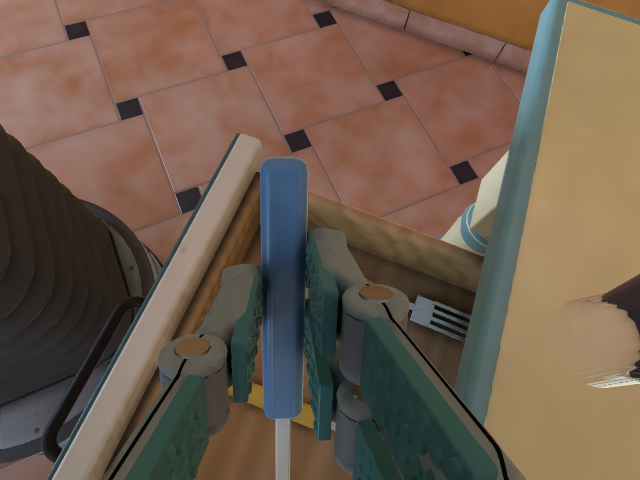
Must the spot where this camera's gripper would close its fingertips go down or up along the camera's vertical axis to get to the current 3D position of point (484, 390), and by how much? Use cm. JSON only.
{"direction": "down", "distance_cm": 6.2}

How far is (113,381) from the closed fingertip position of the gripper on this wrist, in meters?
0.17

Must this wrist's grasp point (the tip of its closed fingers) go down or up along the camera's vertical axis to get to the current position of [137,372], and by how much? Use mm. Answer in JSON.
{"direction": "down", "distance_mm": 58}

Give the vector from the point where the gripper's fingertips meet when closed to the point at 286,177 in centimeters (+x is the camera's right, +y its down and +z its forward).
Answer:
(0.1, -4.2, -0.5)

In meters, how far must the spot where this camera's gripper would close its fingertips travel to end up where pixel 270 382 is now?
0.04

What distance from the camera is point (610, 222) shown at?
0.28 m

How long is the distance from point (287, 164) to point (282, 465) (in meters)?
0.12

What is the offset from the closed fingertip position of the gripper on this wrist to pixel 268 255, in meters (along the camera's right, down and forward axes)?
(-0.005, -0.018, 0.003)

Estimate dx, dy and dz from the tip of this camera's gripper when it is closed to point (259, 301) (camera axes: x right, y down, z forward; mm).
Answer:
(-8, -3, -1)

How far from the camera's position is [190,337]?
95mm

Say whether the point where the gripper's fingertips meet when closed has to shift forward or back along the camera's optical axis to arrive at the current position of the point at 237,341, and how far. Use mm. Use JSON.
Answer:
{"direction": "back", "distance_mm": 32}

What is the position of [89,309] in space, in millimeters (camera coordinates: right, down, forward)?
(-338, 102, 597)

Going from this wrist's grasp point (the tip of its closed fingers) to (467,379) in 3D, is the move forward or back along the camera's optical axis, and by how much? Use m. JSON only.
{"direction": "forward", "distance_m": 0.109}

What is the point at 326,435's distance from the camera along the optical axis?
10.7cm

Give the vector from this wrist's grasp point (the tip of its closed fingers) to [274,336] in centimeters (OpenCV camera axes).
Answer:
(-0.4, 1.1, 1.3)

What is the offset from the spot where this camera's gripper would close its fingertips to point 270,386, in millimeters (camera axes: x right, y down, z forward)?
(-7, 30, 20)

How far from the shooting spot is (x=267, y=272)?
133 mm

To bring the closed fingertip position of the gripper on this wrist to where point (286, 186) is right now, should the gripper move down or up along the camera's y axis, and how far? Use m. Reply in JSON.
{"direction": "up", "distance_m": 0.039}
